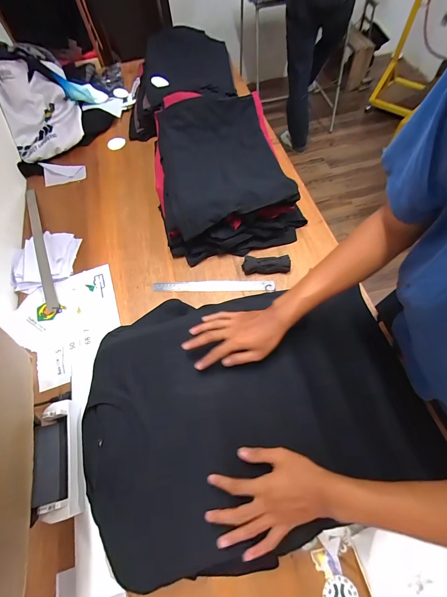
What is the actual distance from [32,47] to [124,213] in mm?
722

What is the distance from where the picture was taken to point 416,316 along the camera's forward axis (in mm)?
386

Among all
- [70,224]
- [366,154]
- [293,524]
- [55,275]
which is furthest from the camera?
[366,154]

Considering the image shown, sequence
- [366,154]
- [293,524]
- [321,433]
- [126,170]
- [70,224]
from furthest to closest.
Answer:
[366,154]
[126,170]
[70,224]
[321,433]
[293,524]

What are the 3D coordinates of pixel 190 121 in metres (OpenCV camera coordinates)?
(-0.104, -0.553, 0.870)

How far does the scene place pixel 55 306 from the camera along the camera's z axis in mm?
718

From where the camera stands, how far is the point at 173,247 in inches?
31.24

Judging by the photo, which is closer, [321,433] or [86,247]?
[321,433]

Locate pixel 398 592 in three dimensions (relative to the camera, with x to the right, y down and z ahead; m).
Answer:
(0.290, 0.487, 0.463)

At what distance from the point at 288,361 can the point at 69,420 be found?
1.621 ft

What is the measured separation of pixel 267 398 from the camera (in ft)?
2.246

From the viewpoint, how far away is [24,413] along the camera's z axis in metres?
0.473

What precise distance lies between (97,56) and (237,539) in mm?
1810

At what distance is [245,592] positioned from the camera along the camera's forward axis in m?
0.480

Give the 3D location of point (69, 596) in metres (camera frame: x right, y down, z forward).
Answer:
(-0.276, 0.534, 0.500)

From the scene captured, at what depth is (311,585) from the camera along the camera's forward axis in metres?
0.482

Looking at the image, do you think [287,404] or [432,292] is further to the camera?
[287,404]

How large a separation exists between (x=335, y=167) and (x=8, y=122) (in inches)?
79.64

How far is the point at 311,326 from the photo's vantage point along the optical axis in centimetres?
70.8

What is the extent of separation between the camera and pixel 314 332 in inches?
27.89

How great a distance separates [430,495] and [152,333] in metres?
0.514

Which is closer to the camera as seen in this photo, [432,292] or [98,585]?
[432,292]

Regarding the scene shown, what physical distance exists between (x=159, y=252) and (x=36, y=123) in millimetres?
690
